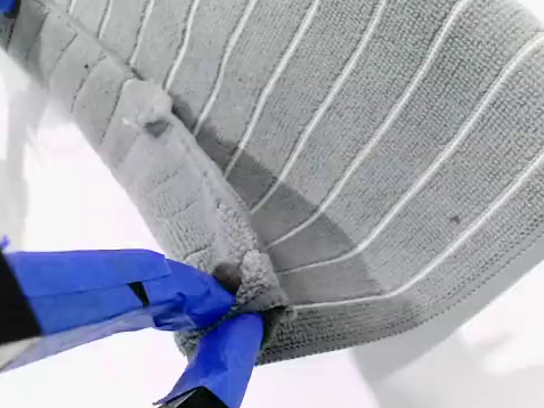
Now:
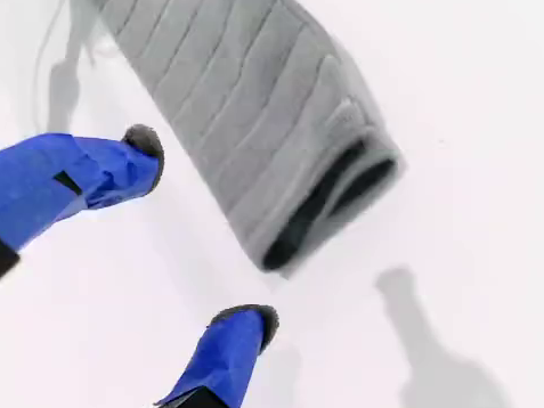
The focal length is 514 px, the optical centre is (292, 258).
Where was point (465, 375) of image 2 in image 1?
out of view
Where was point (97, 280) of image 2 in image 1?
[151, 352]
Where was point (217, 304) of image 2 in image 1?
[347, 370]
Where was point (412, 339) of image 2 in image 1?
out of view
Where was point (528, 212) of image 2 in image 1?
out of view
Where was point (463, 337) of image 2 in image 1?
out of view
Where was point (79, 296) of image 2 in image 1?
[128, 374]
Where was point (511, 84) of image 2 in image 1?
out of view
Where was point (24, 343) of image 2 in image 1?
out of view
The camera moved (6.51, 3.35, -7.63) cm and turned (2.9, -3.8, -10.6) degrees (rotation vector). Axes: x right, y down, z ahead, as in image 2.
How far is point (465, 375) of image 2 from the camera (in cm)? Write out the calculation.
Same point in image 1: out of view, so can't triangulate
Depth by eye ~ 20.7 cm
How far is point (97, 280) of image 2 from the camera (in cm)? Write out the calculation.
Same point in image 1: (151, 352)
Lens distortion: small
Corrected for the turn = (151, 352) rotated by (-2.9, 3.8, 10.6) degrees = (169, 353)
Shift in y = 353 - 280 = 73 px
Pixels from centre = 353 - 258 = 95 px
Depth = (focal length * move down - pixels from centre * move ahead) / shift = (514 * 3.35 - 95 * (-7.63)) / 73 = (1721.9 - (-724.85)) / 73 = 2446.75 / 73 = 33.5 cm
